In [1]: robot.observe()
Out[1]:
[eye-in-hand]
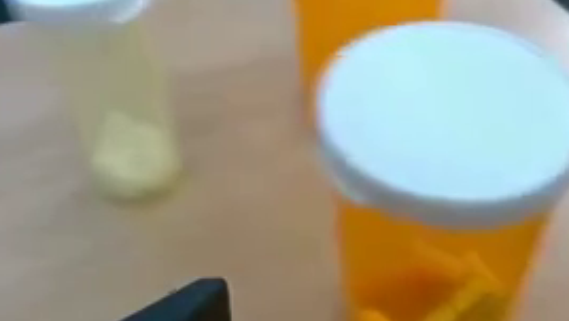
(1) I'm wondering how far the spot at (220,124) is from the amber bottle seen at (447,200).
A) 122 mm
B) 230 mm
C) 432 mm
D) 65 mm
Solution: A
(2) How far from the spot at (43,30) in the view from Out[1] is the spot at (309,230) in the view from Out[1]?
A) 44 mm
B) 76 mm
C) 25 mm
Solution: B
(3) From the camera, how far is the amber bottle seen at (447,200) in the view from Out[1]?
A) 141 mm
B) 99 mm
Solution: B
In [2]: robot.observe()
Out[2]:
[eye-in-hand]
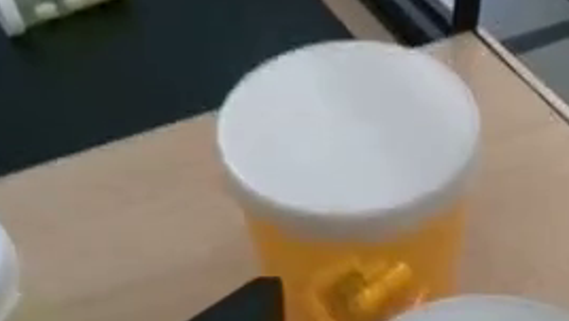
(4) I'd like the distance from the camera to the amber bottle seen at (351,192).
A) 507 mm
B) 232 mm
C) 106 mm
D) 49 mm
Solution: C
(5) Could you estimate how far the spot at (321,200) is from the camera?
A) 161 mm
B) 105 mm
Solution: B
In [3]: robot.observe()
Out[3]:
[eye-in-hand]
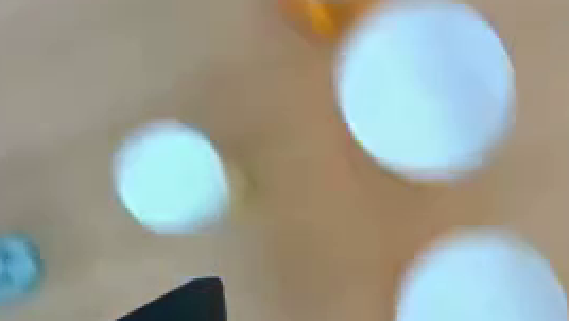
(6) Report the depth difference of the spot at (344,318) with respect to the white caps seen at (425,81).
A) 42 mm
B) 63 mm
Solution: B
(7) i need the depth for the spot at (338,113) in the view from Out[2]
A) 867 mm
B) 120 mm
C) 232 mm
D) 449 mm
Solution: B
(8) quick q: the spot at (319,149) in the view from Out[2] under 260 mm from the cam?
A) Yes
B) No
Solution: A
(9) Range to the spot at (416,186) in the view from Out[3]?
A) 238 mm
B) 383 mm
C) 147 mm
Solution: A
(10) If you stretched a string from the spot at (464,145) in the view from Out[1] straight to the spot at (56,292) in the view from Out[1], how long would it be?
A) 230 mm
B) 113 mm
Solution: B
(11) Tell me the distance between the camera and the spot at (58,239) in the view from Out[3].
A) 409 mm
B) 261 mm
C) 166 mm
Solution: B
